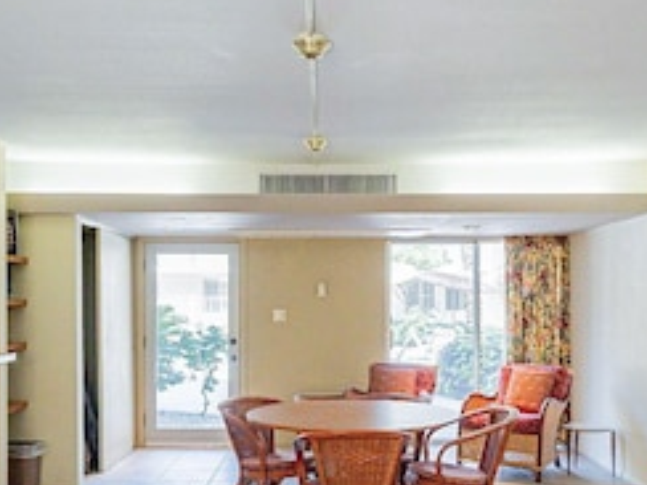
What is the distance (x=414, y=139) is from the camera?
15.9 ft

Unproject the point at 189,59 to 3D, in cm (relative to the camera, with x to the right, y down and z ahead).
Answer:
(-57, -77, 333)

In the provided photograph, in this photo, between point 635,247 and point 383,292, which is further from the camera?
point 383,292

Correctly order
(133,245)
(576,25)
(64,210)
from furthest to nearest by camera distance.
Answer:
(133,245) → (64,210) → (576,25)

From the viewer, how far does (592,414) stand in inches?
263

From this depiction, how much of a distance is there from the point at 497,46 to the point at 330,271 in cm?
464

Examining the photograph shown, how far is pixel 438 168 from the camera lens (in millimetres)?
5615

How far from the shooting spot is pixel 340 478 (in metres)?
3.48

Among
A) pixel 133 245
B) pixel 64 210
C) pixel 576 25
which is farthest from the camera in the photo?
pixel 133 245

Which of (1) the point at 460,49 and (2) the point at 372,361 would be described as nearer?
(1) the point at 460,49

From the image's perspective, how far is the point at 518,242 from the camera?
733cm

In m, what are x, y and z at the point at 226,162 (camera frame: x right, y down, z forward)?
(-0.70, -0.56, 5.59)

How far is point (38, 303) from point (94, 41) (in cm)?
308

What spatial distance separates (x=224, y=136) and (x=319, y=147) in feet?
2.45

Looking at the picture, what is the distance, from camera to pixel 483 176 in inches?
222

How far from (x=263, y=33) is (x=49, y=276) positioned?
11.0 feet

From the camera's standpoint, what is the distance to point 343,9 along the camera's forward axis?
278 centimetres

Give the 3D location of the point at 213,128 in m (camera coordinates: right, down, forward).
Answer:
(-0.65, -0.66, 4.58)

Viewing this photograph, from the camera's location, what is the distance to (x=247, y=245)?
7.60 m

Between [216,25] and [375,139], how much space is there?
207cm

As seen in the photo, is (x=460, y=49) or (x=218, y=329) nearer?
(x=460, y=49)

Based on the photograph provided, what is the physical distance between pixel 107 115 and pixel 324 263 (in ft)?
12.0

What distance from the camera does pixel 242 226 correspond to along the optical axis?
647 centimetres
